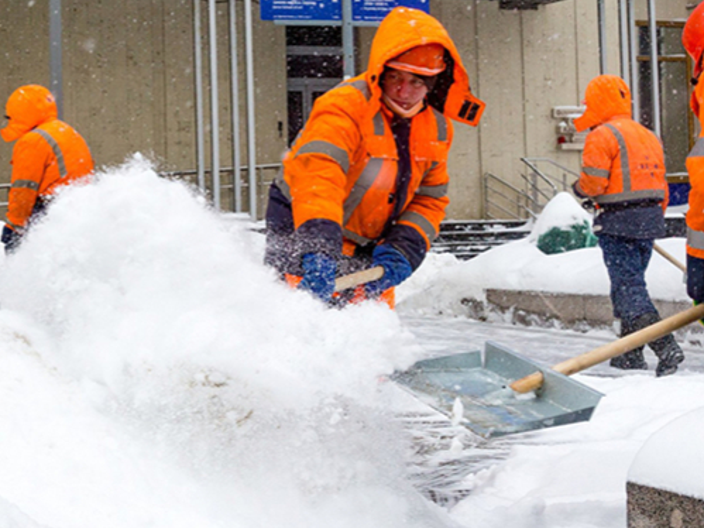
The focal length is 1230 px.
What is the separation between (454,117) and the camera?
4.52 meters

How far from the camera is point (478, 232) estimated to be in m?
18.0

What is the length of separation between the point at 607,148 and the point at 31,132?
344 centimetres

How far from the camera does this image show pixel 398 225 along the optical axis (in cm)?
462

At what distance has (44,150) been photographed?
6941 millimetres

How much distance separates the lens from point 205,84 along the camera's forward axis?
747 inches

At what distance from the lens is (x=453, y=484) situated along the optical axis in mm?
4498

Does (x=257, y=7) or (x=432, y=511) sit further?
(x=257, y=7)

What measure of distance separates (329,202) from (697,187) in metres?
1.18

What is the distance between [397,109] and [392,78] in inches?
4.5

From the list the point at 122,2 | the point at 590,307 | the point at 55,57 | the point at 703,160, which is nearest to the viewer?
the point at 703,160

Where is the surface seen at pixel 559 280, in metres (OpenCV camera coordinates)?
(1.72, 0.13, 10.50)

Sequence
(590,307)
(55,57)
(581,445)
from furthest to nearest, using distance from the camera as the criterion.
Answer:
1. (55,57)
2. (590,307)
3. (581,445)

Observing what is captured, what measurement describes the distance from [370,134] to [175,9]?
15.1 meters

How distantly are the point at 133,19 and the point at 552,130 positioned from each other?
7.47 metres

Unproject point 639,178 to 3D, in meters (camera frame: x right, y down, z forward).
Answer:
(1.69, -0.51, 7.45)

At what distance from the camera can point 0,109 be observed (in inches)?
689

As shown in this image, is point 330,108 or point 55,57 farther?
point 55,57

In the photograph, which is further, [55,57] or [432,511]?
[55,57]

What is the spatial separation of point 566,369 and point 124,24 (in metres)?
15.4

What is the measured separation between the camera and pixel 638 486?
9.99ft

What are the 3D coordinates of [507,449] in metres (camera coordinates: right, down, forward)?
(0.61, 0.74, 5.07)

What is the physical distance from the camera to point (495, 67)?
20.9 meters
